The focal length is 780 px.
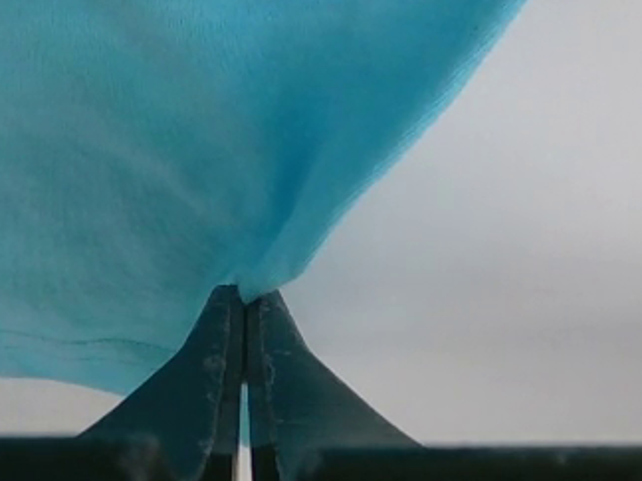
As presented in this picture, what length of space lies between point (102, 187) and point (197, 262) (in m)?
0.031

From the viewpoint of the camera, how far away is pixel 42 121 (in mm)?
157

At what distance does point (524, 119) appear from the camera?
167 mm

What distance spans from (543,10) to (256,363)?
0.290 feet

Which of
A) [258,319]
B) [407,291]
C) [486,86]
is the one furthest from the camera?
[407,291]

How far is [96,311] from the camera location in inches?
7.98

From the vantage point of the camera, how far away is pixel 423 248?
0.196 meters

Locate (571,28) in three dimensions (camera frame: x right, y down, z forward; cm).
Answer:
(4.8, -4.1, 15.1)

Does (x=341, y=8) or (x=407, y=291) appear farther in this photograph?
(x=407, y=291)

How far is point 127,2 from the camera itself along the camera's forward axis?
136 mm

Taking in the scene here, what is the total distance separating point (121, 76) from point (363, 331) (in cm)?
10.5

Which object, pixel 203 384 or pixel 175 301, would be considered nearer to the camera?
pixel 203 384

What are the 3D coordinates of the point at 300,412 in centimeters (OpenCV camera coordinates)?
(-0.2, 1.9, 8.7)

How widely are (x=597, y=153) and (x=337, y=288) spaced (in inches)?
2.83

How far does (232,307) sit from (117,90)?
0.053 metres

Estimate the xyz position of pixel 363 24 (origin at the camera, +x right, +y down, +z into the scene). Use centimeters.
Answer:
(0.8, -4.0, 14.2)

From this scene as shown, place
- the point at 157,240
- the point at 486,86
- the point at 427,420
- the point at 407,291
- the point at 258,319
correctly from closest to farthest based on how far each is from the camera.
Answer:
the point at 258,319, the point at 486,86, the point at 157,240, the point at 407,291, the point at 427,420

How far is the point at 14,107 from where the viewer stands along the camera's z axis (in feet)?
0.503

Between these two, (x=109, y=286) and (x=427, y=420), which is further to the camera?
(x=427, y=420)

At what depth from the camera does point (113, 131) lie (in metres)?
0.159

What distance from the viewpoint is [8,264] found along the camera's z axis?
188 millimetres

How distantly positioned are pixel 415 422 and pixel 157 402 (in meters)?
0.182

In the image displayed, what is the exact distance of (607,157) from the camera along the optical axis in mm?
177
